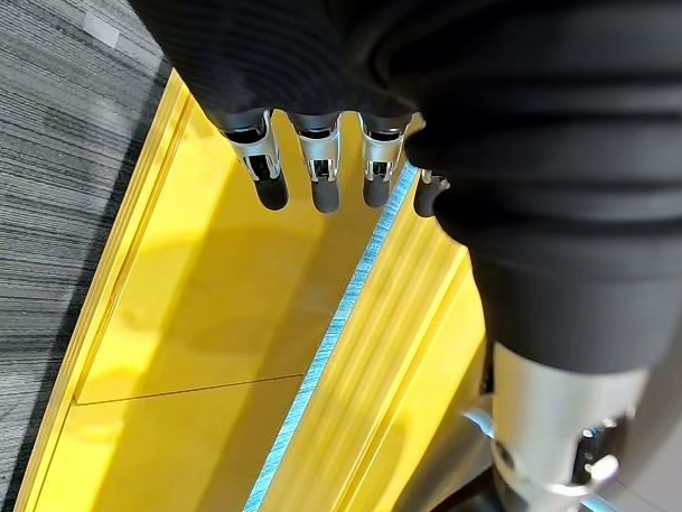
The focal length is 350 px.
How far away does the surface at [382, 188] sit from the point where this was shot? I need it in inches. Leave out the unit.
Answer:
6.2
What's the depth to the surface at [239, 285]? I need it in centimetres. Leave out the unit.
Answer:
49.7
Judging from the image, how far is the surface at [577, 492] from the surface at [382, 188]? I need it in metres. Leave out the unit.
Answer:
0.121
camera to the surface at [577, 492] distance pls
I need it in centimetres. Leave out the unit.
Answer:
7.8
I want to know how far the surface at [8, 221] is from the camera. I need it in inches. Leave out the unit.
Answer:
17.6
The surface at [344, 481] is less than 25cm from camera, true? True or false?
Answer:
True
